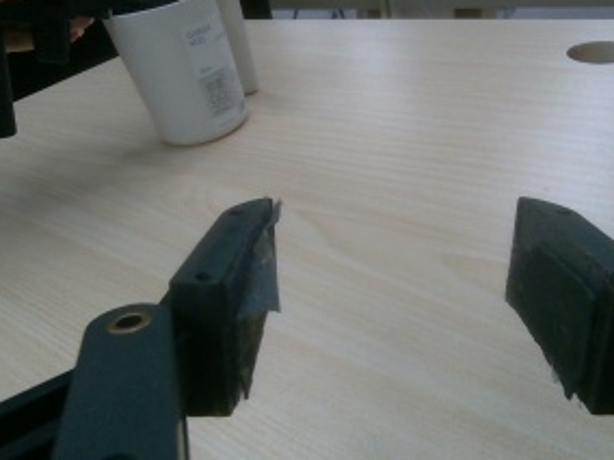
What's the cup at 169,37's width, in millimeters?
72 millimeters

